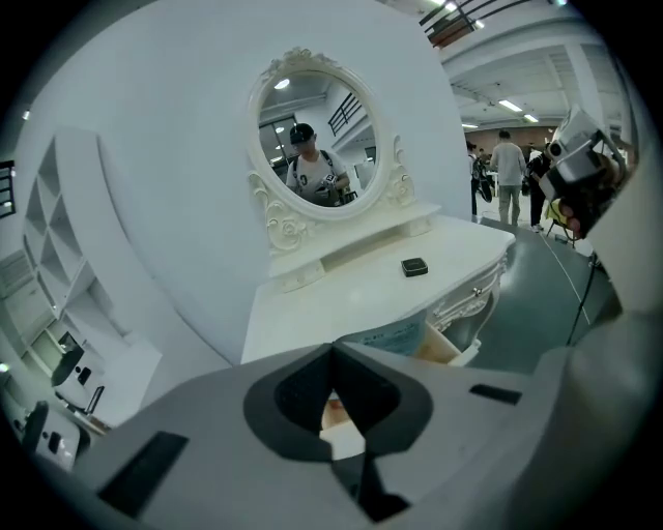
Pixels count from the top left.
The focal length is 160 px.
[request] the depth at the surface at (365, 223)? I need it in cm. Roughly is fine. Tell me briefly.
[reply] The distance from the camera to the surface at (365, 223) is 63cm.
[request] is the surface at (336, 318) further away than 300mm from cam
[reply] yes
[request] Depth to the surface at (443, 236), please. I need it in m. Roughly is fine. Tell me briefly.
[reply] The estimated depth of the surface at (443, 236) from the camera is 0.53m.
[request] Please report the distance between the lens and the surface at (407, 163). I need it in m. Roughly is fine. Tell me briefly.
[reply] In this image, the depth of the surface at (407, 163) is roughly 0.59m.
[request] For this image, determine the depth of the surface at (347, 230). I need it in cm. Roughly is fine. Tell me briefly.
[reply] The camera sees the surface at (347, 230) at a depth of 62cm.
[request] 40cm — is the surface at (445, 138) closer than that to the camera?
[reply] no
